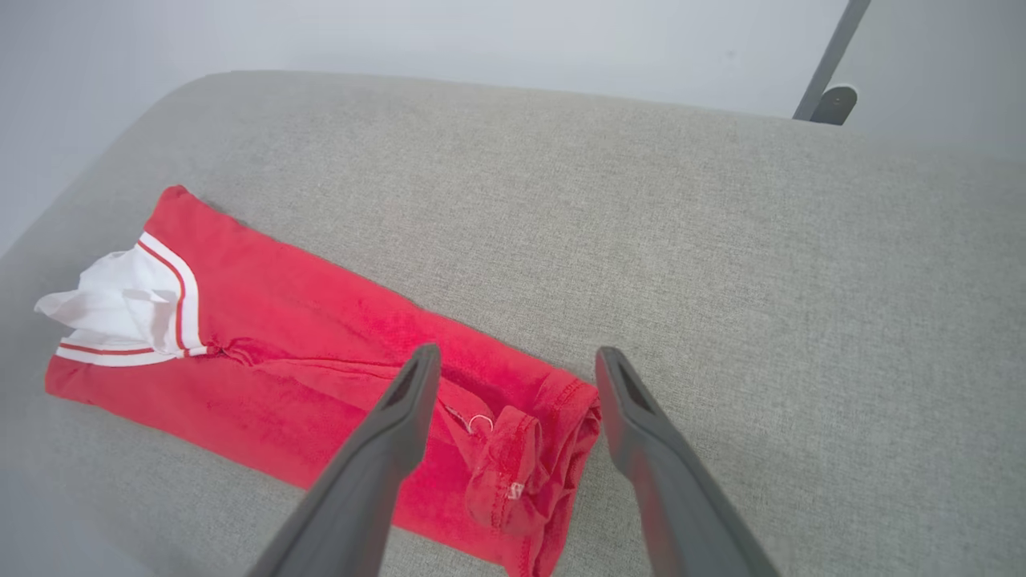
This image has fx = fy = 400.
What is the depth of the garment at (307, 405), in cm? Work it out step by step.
Physical size ≈ 14.0 cm
Edges: (279, 477), (359, 276)
Size in the image = sqrt((359 - 279)^2 + (477 - 276)^2) = 216 px
Distance from the camera = focal length * physical size / size in the image = 400 * 14.0 / 216 = 25.9 cm
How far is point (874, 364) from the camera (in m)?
0.221
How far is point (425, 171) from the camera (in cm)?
34.3
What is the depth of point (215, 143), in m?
0.423
